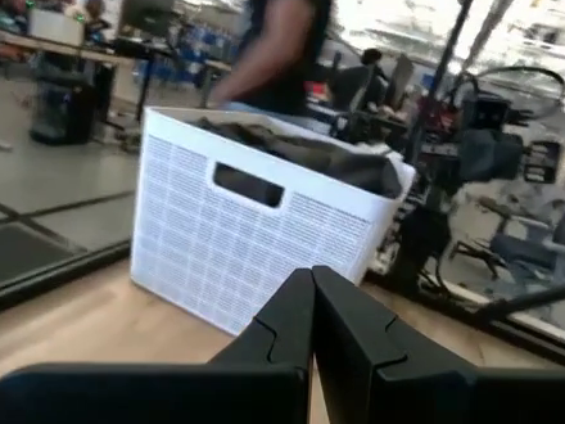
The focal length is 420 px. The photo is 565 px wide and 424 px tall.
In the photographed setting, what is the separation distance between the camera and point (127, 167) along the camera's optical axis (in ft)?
12.948

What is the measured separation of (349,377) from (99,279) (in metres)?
0.500

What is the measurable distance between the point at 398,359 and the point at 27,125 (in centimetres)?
494.6

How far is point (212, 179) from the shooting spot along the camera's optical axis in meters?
0.445

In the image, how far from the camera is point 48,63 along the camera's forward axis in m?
3.773

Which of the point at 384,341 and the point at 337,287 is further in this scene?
the point at 337,287

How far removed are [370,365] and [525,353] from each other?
72.6 centimetres

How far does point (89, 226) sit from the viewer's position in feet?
8.667

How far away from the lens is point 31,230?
238.8cm

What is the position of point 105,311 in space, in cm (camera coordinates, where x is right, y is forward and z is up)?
(-19.8, 46.0, -11.1)

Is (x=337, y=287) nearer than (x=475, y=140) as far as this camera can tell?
Yes

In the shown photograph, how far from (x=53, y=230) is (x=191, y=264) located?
2.353 m

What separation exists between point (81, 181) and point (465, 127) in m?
3.306

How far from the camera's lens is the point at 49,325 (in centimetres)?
41.4

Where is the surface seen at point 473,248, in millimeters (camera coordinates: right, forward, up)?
(1296, 2842, -249)

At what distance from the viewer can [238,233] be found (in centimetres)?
45.2

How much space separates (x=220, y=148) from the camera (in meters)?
0.431

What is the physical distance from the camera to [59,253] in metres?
2.242

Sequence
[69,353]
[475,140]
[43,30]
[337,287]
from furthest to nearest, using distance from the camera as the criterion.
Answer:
[43,30] > [475,140] > [69,353] > [337,287]

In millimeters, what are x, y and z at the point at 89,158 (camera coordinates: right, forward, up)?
(-1799, 3824, 496)

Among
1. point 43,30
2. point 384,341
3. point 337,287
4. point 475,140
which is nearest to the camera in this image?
point 384,341

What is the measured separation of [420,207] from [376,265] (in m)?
0.135

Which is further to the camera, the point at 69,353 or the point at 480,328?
the point at 480,328
